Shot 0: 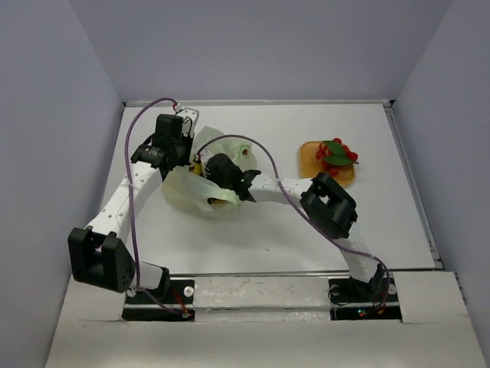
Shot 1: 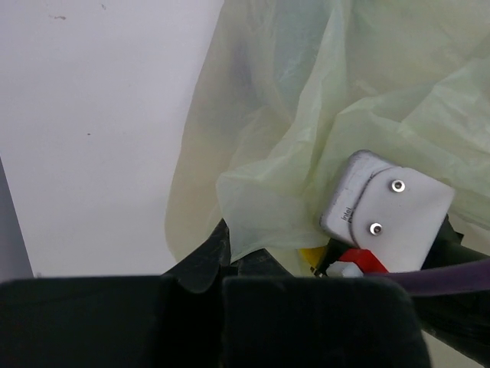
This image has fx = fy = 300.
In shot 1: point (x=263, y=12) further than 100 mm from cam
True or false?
true

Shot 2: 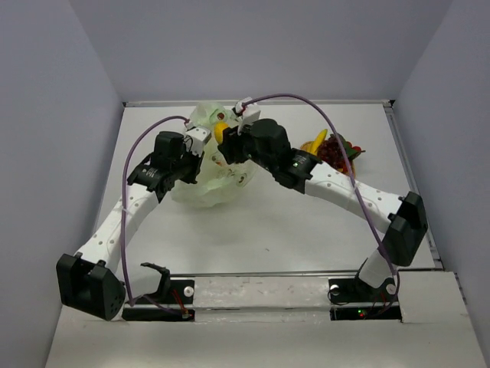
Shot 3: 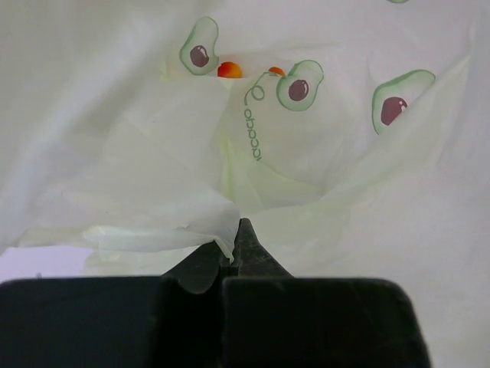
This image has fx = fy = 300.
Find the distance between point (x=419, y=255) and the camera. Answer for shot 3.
324 mm

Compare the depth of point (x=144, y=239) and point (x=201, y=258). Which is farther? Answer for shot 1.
point (x=144, y=239)

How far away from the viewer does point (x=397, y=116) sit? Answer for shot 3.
324 mm

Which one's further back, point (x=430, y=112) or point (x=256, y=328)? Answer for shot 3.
point (x=430, y=112)

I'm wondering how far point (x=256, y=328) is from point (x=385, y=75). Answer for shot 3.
355 mm

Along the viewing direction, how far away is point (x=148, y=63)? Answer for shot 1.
334 mm

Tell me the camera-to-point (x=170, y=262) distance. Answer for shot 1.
347 mm

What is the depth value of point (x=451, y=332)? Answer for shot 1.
152 mm

